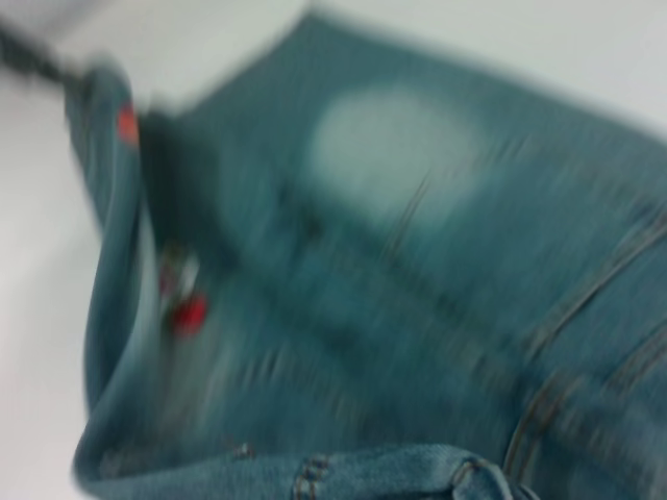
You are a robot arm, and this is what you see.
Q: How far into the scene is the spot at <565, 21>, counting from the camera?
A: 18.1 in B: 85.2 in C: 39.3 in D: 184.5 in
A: A
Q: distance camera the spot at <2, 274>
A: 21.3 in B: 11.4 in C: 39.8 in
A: A
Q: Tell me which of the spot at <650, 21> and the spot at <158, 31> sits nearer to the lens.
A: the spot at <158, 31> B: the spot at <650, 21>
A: B
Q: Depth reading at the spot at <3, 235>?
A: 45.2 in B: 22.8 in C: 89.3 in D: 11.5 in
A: B
